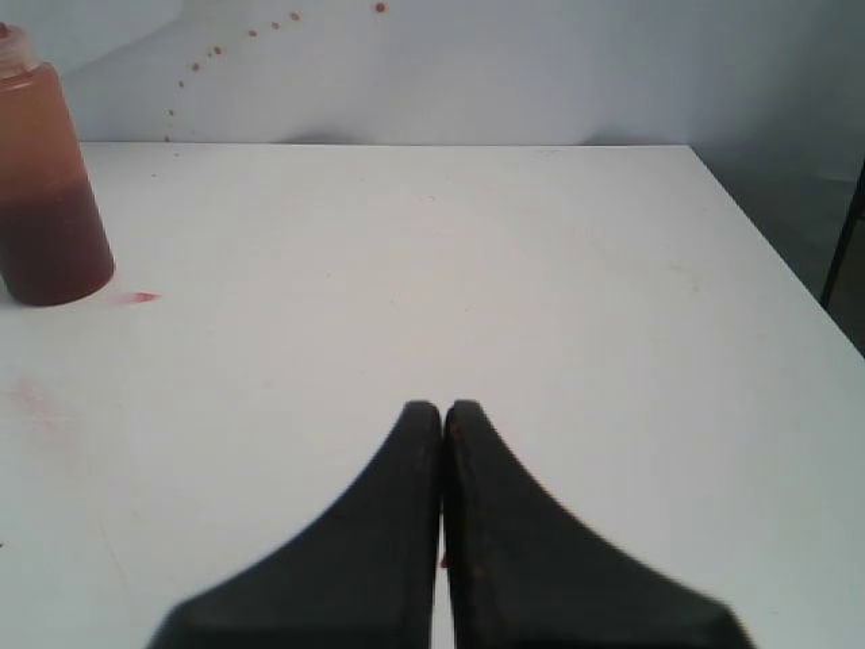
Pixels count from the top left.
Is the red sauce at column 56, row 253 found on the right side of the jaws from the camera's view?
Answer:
no
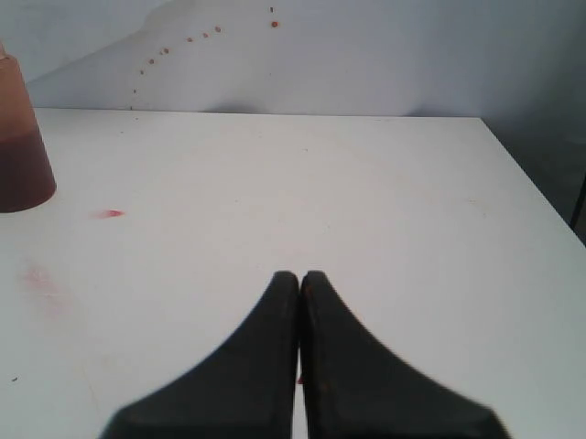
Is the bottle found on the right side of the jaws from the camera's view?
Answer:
no
